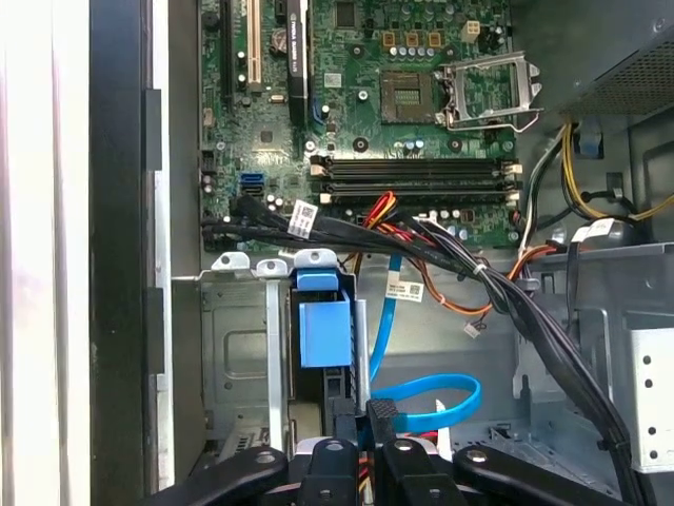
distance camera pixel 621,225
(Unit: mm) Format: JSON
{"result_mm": 240}
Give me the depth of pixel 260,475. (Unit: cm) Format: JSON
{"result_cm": 9.9}
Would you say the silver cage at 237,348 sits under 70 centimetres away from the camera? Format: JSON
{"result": true}
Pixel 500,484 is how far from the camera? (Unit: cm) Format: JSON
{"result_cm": 9.8}
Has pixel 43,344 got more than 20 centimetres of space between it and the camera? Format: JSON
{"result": true}
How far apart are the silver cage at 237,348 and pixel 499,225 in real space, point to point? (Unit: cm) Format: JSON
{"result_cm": 22.5}
